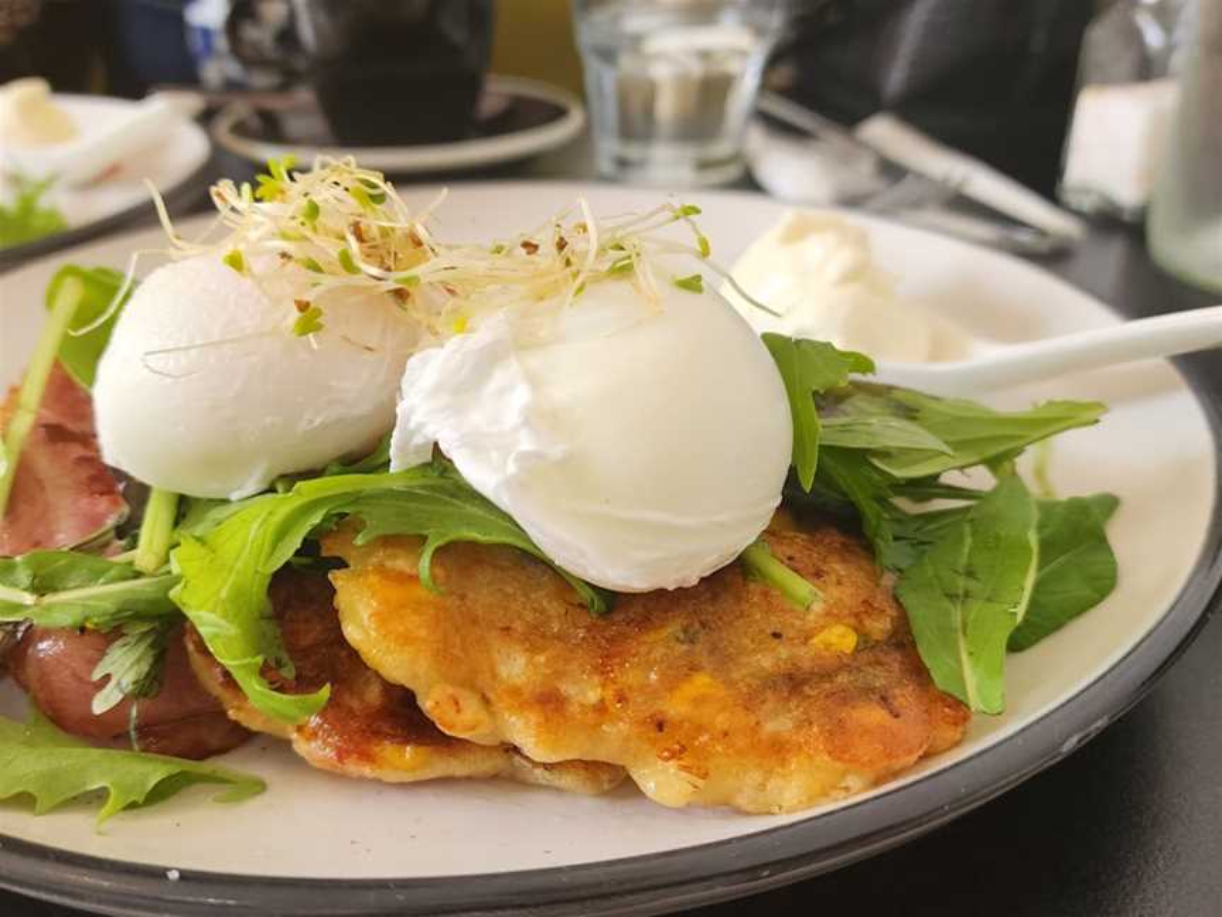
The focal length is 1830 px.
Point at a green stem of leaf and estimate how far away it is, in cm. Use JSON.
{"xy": [780, 576], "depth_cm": 28.9}
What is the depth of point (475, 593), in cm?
28.5
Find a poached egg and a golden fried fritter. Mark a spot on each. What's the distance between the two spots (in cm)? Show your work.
Poached egg: at (610, 429), depth ≈ 27.2 cm
Golden fried fritter: at (661, 670), depth ≈ 27.9 cm
Difference in the image plane ≈ 3.7 cm
Depth difference = 27.9 − 27.2 = 0.7 cm
Total distance = √(difference in the image plane² + depth difference²) = √(3.7² + 0.7²) = 3.8 cm
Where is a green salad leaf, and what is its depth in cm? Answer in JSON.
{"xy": [282, 534], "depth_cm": 28.4}
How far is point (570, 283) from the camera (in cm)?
28.5
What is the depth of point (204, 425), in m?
0.297
